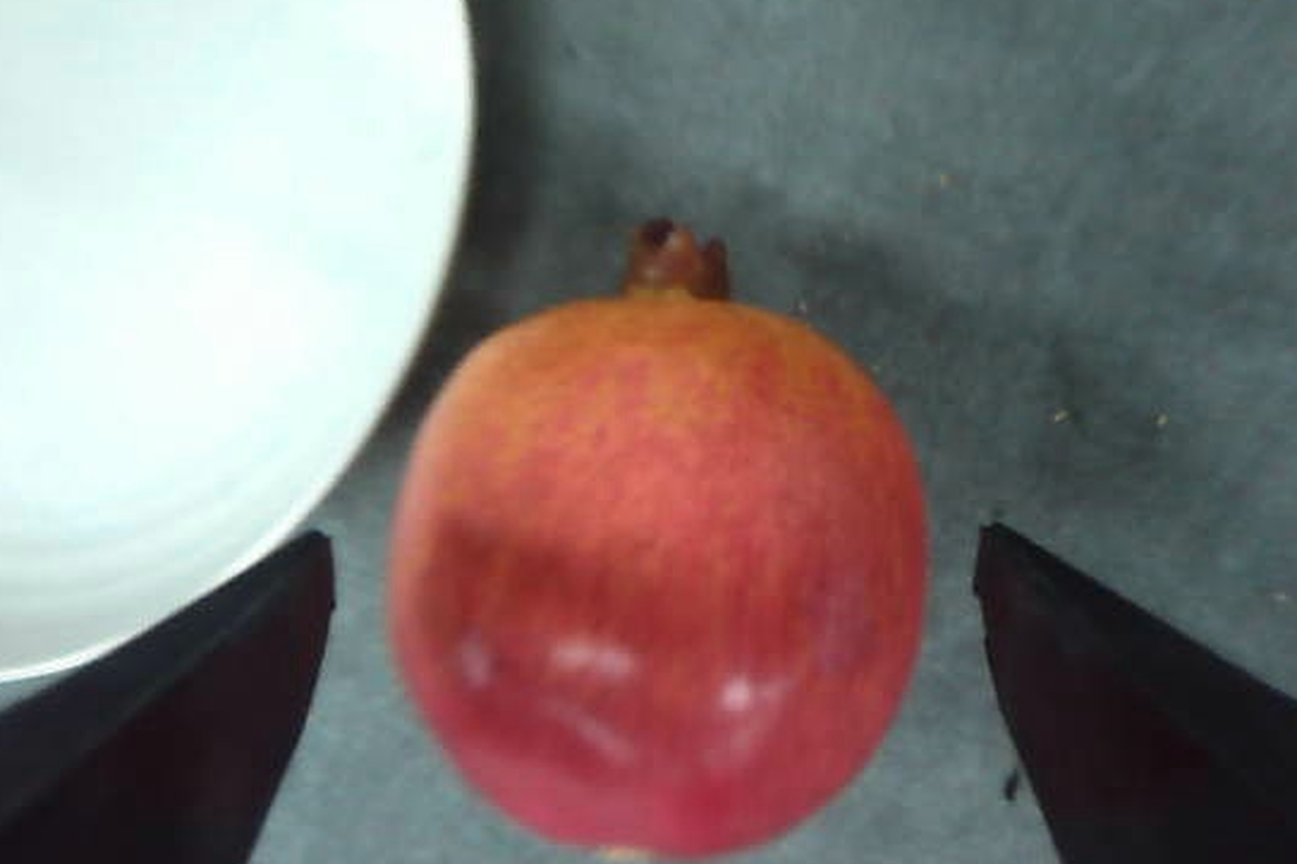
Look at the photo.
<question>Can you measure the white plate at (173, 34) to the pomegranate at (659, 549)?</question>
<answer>0.160 m</answer>
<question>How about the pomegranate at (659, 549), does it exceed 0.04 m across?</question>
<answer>yes</answer>
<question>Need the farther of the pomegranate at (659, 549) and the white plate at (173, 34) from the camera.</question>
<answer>the white plate</answer>
